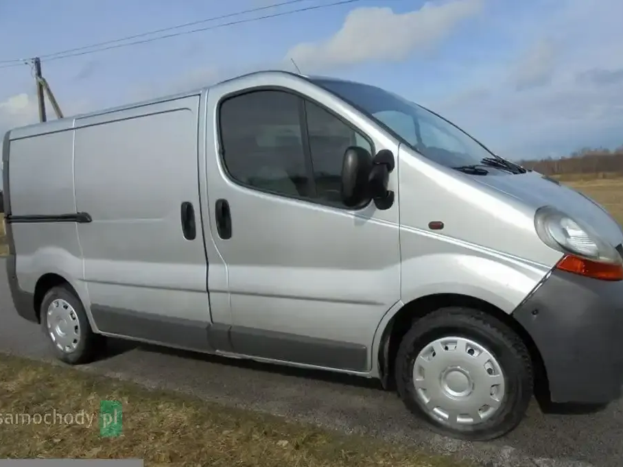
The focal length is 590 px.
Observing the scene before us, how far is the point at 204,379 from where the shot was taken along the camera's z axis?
4692 millimetres

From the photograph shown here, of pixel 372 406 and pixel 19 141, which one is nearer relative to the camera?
pixel 372 406

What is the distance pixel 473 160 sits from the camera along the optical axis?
3876mm

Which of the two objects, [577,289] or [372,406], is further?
[372,406]

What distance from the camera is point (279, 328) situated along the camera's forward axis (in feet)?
12.8

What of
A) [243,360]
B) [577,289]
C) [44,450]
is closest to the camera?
[577,289]

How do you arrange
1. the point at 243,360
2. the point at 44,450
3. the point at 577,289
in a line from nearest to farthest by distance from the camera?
1. the point at 577,289
2. the point at 44,450
3. the point at 243,360

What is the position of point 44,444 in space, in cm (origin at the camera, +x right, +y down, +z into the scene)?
(-161, 128, 357)

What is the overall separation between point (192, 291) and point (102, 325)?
1.20 m

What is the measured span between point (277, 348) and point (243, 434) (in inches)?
24.4

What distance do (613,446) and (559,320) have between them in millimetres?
861

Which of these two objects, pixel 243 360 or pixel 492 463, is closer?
pixel 492 463

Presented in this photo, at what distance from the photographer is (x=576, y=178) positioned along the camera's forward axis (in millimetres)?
26117

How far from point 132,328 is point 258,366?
107cm

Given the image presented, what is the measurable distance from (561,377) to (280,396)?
1937mm

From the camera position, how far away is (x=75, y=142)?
5.01 metres

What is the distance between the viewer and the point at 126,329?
15.8ft

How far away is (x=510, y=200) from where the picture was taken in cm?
313

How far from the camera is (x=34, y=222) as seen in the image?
17.8ft

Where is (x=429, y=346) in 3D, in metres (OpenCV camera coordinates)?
(0.68, 0.65, 3.38)

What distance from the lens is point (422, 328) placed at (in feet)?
11.1

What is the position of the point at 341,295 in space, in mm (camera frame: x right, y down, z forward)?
(184, 380, 3628)

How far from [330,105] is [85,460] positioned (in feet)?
8.30
